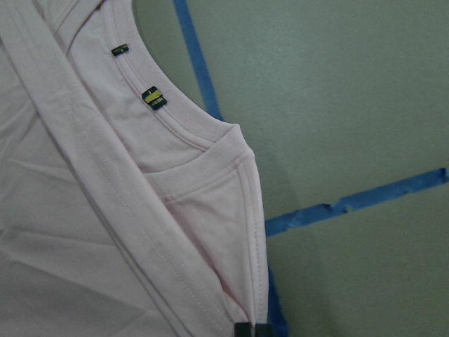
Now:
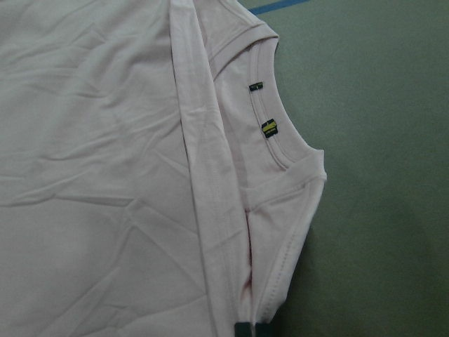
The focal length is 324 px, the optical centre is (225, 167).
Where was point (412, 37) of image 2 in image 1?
out of view
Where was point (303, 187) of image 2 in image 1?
moved
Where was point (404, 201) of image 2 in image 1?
out of view
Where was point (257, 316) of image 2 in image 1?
moved
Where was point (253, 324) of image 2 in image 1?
moved
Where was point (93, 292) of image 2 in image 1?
out of view
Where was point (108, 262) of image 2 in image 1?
out of view
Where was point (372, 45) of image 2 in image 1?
out of view
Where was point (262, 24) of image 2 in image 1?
out of view
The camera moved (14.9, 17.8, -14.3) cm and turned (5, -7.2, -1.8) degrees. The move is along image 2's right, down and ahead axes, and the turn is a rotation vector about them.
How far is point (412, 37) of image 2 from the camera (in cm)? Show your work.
In image 1: out of view, so can't triangulate
Estimated depth ≈ 28.8 cm
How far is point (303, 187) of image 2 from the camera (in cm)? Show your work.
In image 1: it moved, so can't triangulate
Estimated depth ≈ 21.8 cm
